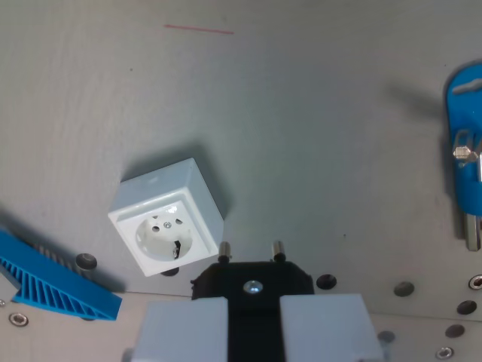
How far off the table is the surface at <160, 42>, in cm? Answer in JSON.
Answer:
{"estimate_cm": 0.0}
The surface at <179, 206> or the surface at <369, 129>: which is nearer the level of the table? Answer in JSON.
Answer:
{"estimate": "surface at <369, 129>"}
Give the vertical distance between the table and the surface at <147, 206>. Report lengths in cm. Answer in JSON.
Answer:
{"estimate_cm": 4.5}
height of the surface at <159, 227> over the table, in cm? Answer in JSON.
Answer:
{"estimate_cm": 3.2}
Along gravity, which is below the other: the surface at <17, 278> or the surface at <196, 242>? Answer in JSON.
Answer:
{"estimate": "surface at <17, 278>"}
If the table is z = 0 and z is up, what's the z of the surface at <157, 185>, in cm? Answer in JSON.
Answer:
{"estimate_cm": 2.7}
